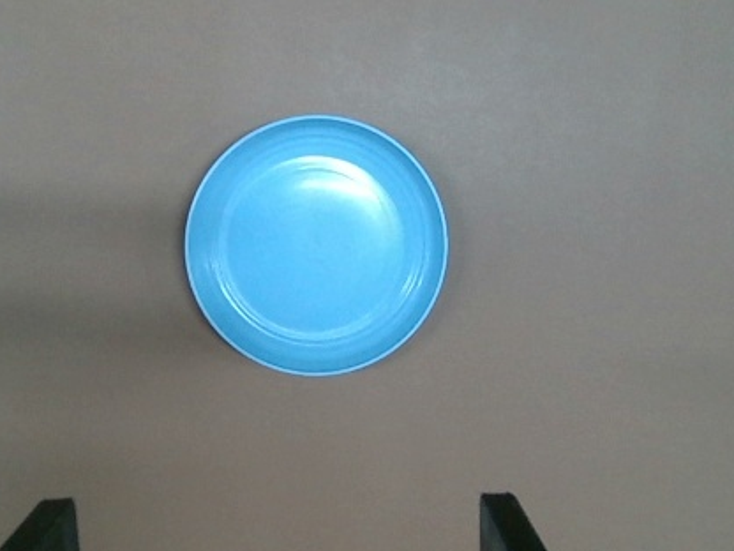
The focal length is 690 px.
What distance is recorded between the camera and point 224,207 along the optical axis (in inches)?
20.27

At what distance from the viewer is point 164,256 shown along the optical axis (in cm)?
52.6

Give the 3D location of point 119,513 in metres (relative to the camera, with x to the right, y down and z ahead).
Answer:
(-0.207, 0.198, 0.560)

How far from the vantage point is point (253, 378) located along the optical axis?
551 mm

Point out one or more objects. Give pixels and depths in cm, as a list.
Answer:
- blue plate (316, 246): 53.1 cm

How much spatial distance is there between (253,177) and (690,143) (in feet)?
1.141

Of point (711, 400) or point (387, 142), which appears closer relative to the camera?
point (387, 142)

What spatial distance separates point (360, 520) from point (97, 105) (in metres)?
0.398

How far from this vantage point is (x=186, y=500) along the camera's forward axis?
56.4cm

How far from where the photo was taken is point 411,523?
23.14 inches

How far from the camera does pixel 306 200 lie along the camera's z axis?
52.4 cm

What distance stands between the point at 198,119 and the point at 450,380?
0.951ft

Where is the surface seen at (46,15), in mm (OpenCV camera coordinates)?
(-238, -194, 486)

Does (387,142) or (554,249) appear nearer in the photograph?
(387,142)

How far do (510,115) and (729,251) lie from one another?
0.215m

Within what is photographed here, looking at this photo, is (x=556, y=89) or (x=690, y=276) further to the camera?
(x=690, y=276)

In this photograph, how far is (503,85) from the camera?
0.531 metres

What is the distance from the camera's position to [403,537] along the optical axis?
23.20 inches
